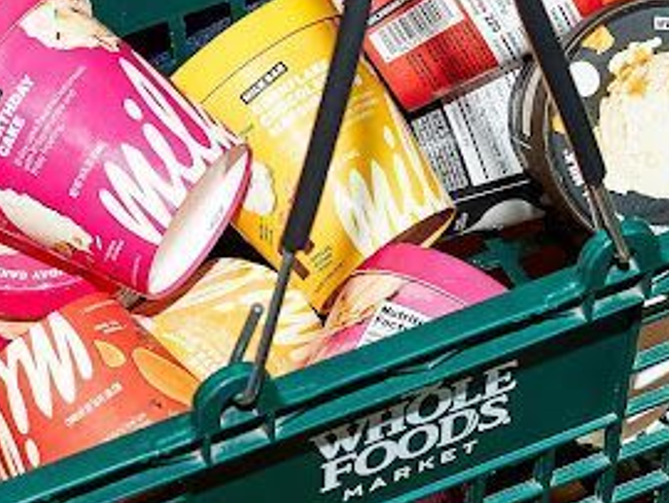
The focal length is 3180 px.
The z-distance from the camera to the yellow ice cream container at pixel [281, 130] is 107.4 cm.
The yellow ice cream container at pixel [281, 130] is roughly 8.9 cm across.
